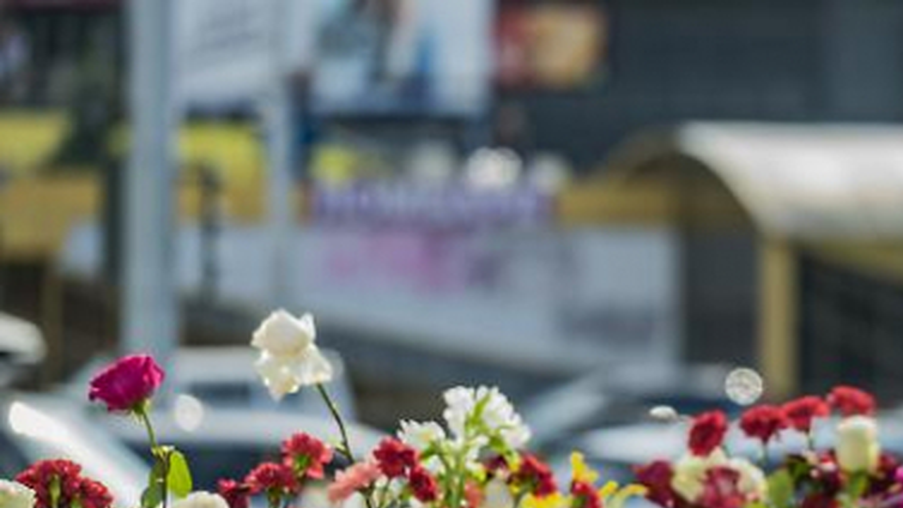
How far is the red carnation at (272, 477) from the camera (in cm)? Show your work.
Edges: (242, 480), (301, 480)
Real size: about 9.4 cm
Size in the image = 301 - 242 = 59 px
Focal length: about 6660 px
Distance from the camera = focal length * real size / size in the image = 6660 * 9.4 / 59 = 1061.1 cm
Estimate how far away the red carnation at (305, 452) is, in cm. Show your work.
Edges: (285, 440), (326, 467)
Real size: about 8.2 cm
Size in the image = sqrt((326 - 285)^2 + (467 - 440)^2) = 49 px
Distance from the camera = focal length * real size / size in the image = 6660 * 8.2 / 49 = 1114.5 cm
